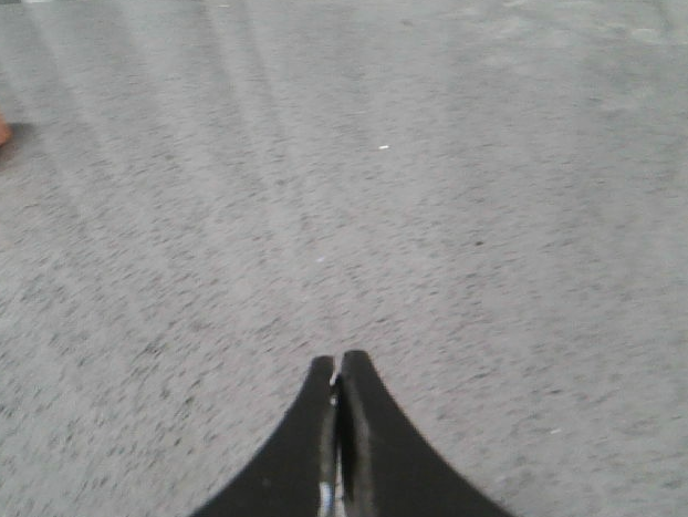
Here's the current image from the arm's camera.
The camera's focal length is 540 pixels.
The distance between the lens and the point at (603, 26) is 47.6 cm.
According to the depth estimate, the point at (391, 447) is 7.8 cm from the camera.
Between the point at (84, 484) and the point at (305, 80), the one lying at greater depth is the point at (305, 80).
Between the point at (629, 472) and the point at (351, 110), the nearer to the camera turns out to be the point at (629, 472).
